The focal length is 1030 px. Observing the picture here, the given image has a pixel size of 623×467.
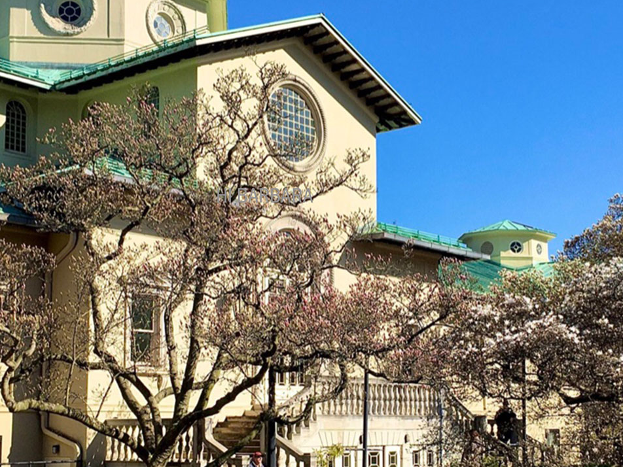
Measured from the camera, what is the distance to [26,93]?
26.4m

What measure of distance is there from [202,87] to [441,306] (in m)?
9.80

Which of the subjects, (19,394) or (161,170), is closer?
(161,170)

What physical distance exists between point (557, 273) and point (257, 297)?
15.8 m

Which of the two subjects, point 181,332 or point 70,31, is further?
point 70,31

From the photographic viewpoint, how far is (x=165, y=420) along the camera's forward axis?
2030 cm

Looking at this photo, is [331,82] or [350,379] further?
[331,82]

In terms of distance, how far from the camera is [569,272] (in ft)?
92.5

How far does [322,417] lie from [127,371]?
22.2 feet

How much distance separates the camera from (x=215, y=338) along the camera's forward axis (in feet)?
57.8

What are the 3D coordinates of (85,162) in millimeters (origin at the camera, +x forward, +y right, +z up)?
(18651, -4123, 1295)

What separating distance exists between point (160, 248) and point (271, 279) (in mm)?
2882

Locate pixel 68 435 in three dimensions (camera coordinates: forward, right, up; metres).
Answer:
(22.11, -5.26, -4.37)

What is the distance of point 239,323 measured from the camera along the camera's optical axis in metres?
17.6

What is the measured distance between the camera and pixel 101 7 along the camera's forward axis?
29.1m

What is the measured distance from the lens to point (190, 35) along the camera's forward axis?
90.3 feet

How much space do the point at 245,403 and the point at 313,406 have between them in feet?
11.1

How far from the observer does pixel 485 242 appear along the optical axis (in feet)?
219

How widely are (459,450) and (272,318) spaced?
15.1ft

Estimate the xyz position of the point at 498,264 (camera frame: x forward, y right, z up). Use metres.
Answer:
(43.58, 7.81, -1.30)

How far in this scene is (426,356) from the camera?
1909cm

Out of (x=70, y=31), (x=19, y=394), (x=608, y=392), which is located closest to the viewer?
(x=608, y=392)

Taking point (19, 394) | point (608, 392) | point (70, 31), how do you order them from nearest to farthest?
point (608, 392) < point (19, 394) < point (70, 31)
